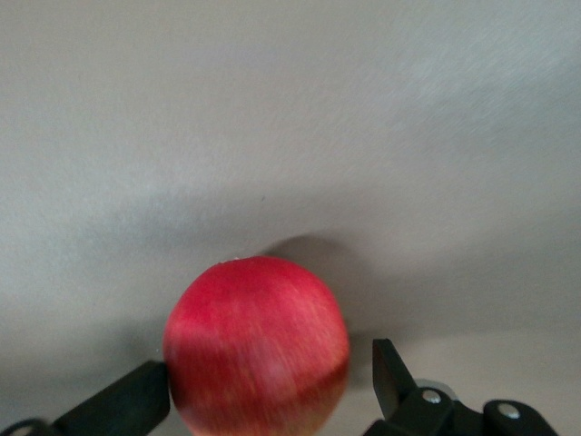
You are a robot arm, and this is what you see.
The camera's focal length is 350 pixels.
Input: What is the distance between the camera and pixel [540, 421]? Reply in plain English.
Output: It's 92 mm away.
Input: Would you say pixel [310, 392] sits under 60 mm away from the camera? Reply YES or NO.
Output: NO
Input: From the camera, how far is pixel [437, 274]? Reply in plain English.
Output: Depth: 166 mm.
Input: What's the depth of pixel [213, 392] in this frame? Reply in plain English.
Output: I'd estimate 125 mm.
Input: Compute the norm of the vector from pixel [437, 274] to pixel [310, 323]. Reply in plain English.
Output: It comes to 72 mm.
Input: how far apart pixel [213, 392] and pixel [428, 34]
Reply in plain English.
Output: I'd say 167 mm.
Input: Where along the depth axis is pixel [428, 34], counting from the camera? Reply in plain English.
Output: About 149 mm from the camera.
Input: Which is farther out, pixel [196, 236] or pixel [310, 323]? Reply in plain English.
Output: Pixel [196, 236] lies farther out.
